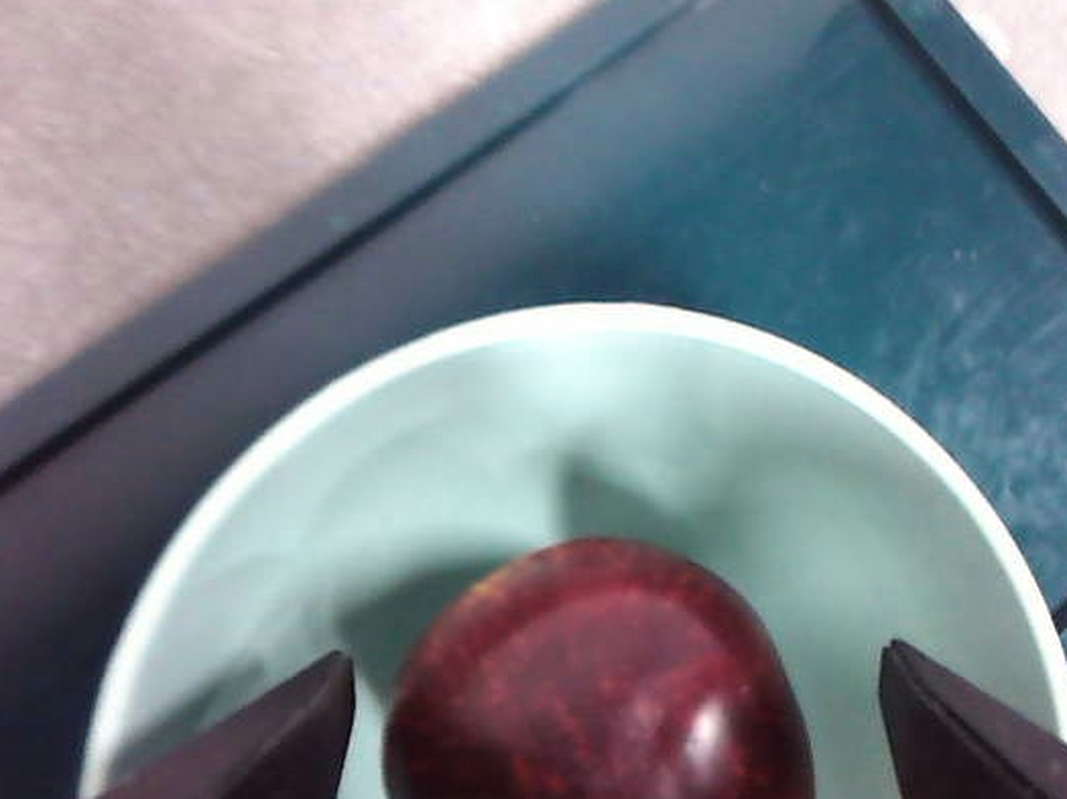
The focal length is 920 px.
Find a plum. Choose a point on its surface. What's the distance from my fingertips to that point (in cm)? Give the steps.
Where the fingertips would meet: pixel (628, 672), depth ≈ 12.3 cm
Plum: pixel (604, 743), depth ≈ 10.8 cm
Ahead = object depth - fingertip depth = 10.8 - 12.3 = -1.5 cm
Right of the fingertips ≈ -0.3 cm
Down from the fingertips ≈ 0.5 cm
Total distance = √(ahead² + right² + down²) = √((-1.5)² + (-0.3)² + 0.5²) = 1.6 cm
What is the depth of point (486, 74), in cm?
18.5
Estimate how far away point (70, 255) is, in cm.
16.9
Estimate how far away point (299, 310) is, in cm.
17.0
